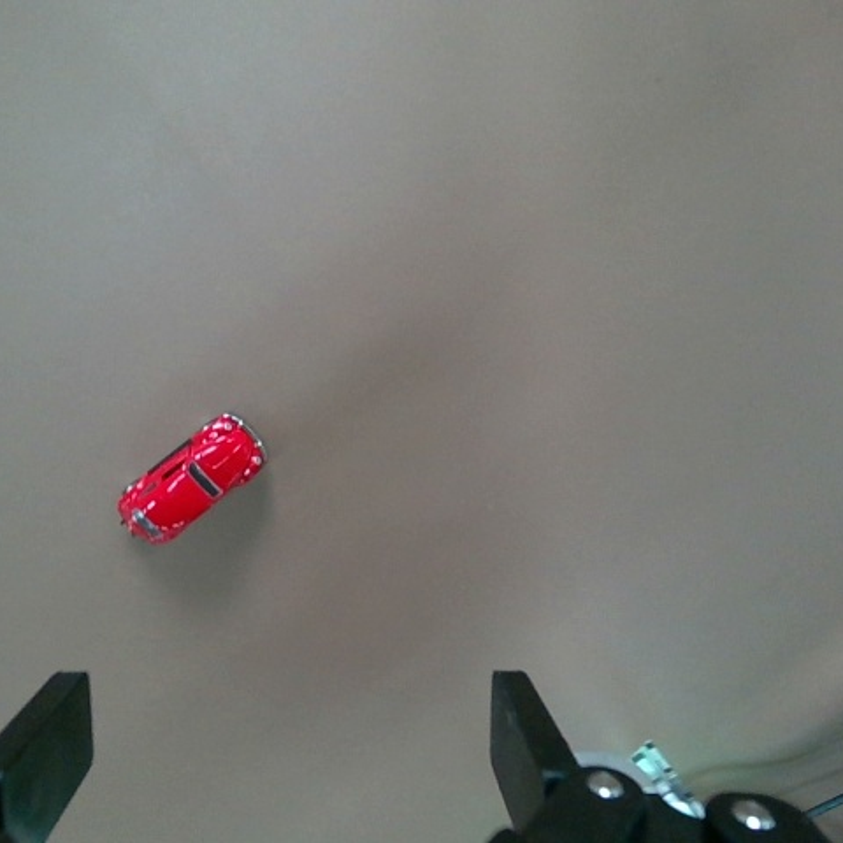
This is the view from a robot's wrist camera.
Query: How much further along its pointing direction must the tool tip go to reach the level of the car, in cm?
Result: approximately 25.4 cm
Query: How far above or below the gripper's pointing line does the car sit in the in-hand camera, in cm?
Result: 2.4 cm up
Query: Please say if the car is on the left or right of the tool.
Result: left
